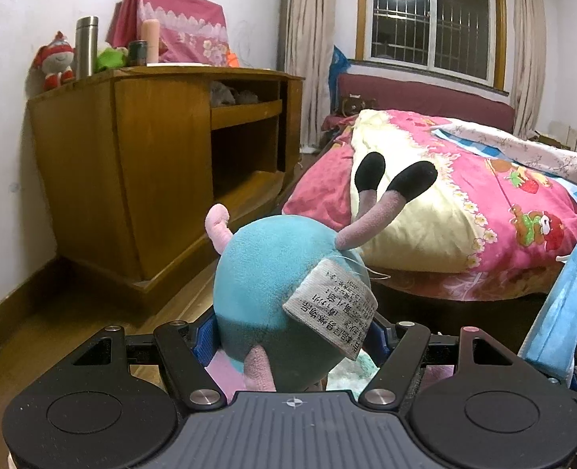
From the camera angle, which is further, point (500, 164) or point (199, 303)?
point (199, 303)

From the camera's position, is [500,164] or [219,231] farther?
[500,164]

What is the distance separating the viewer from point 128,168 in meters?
0.556

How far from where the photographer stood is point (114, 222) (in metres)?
0.610

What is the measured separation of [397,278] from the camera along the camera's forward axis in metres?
0.411

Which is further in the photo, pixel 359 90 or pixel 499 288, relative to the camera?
pixel 359 90

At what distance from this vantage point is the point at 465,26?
6.625ft

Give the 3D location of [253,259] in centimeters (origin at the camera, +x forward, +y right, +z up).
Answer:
(10.7, -1.3, -0.9)

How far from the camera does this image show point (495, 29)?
1.876 m

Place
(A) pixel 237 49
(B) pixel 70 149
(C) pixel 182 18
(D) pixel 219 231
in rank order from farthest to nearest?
(A) pixel 237 49
(C) pixel 182 18
(B) pixel 70 149
(D) pixel 219 231

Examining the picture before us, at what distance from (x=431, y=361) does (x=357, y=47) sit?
2972 millimetres

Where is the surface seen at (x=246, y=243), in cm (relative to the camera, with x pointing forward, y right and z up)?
(11.2, -1.6, -0.3)

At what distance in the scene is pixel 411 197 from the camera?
112 millimetres

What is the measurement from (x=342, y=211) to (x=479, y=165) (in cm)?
26.0

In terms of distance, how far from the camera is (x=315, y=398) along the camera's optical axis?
0.060 metres

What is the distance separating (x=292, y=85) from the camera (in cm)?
132.1

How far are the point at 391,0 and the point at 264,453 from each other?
3.323 meters

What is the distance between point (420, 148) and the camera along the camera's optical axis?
1.982ft

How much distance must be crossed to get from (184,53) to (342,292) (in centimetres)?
129.0

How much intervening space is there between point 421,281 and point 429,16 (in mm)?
3059

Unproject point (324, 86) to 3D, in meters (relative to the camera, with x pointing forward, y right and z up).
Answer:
(2.385, 0.313, 1.308)

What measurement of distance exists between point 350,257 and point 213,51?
59.22 inches

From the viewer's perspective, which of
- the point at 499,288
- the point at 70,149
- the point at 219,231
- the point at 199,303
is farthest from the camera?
the point at 199,303
